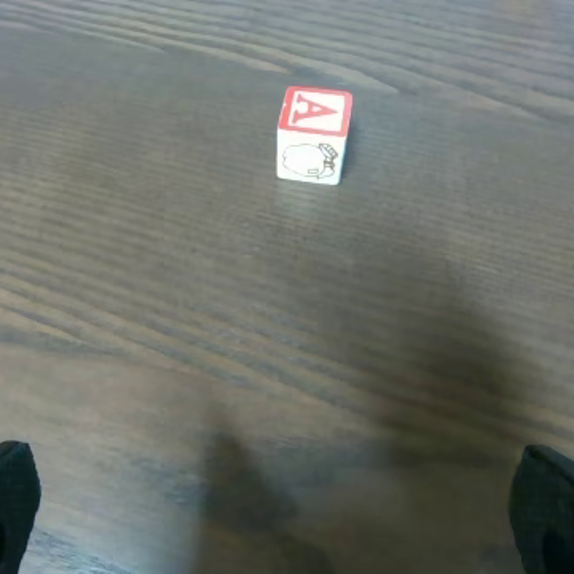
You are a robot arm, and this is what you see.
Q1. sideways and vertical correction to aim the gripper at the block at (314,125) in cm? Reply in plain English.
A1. 2.0 cm right and 3.7 cm up to line up with the block at (314,125).

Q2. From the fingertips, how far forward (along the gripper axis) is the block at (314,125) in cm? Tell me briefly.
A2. Roughly 16.2 cm.

